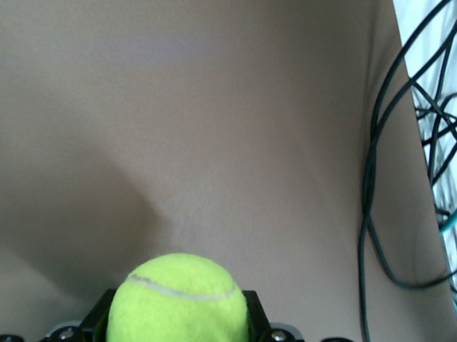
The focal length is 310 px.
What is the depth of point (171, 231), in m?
0.192
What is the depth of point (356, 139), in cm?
24.4
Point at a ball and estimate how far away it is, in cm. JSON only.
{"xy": [178, 328], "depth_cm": 11.6}
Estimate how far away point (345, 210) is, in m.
0.258
